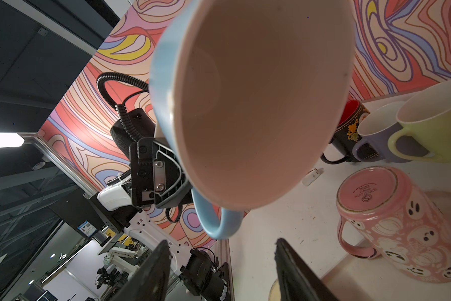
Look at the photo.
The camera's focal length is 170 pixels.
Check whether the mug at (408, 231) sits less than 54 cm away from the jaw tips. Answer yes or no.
yes
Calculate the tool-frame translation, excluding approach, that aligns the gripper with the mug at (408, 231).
right: 21.2 cm, down: 7.1 cm
